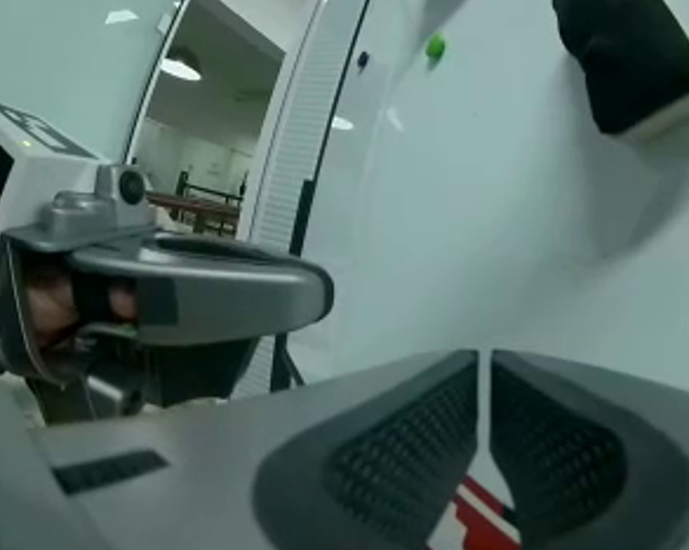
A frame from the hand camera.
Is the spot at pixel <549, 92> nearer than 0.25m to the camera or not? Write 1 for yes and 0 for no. 1
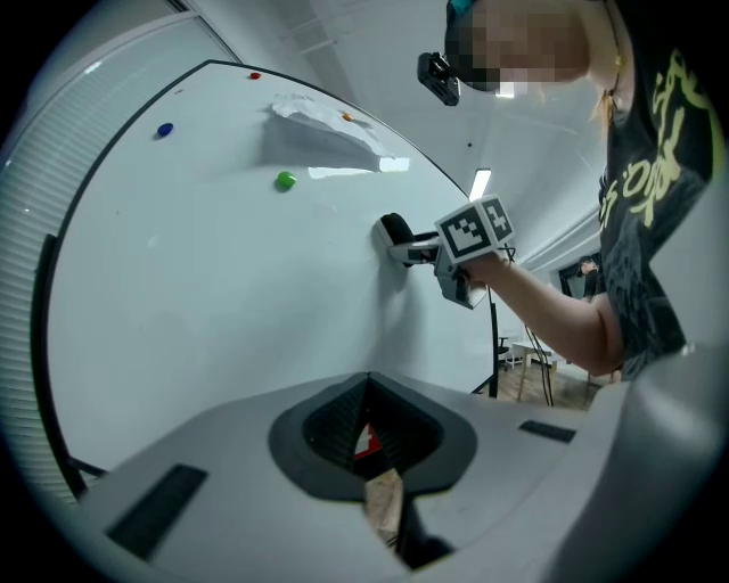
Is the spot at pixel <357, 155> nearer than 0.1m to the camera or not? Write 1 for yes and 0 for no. 0
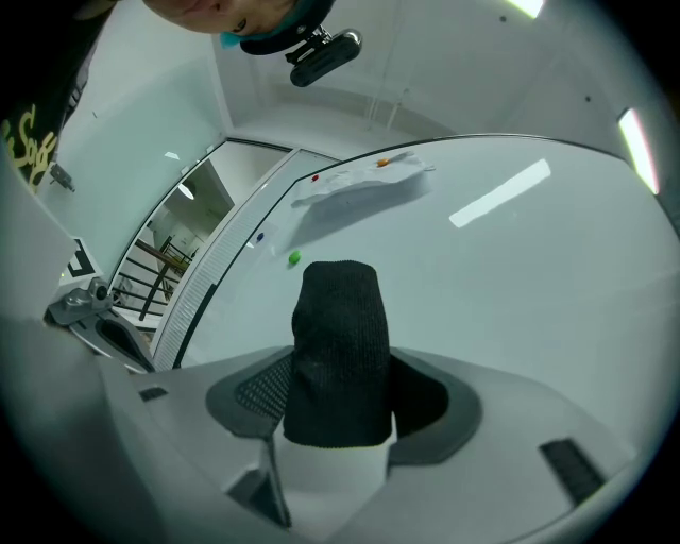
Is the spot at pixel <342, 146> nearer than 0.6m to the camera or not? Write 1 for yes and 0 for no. 0
